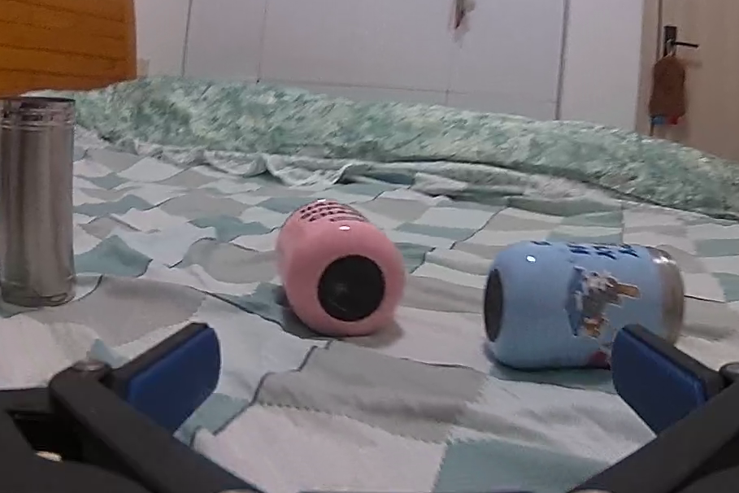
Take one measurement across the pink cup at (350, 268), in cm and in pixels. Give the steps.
Physical span ≈ 8.6 cm
Edge pixels: (278, 268), (405, 268)
Apparent span = 405 - 278 = 127 px
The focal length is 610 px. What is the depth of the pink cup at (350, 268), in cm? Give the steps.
Distance from the camera = focal length * physical span / apparent span = 610 * 8.6 / 127 = 41.3 cm
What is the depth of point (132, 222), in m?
0.672
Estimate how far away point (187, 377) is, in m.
0.113
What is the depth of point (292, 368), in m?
0.322
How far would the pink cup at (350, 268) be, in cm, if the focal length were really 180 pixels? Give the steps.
Distance from the camera = focal length * physical span / apparent span = 180 * 8.6 / 127 = 12.2 cm
